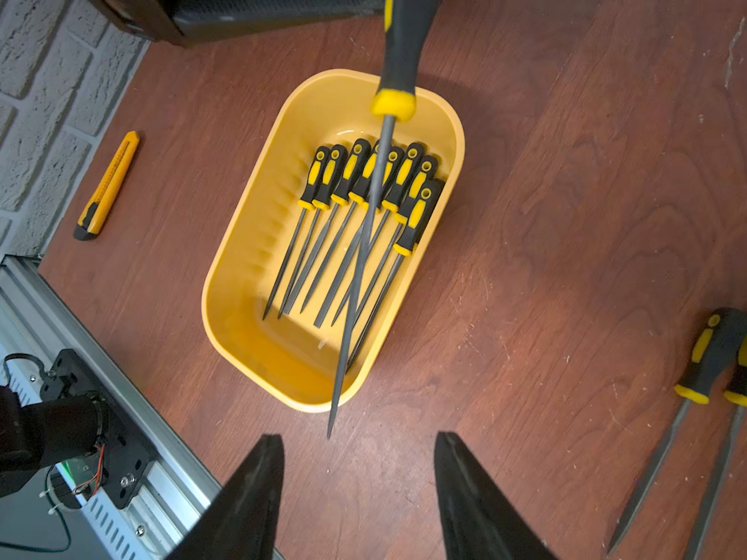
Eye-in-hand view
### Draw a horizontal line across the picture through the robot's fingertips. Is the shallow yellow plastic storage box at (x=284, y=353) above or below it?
above

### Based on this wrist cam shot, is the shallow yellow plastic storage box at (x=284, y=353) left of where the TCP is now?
yes

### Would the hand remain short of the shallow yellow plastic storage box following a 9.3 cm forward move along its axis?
yes

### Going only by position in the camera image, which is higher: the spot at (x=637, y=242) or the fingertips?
the spot at (x=637, y=242)

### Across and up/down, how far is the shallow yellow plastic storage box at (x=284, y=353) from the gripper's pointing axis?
left 7.6 cm / down 10.9 cm

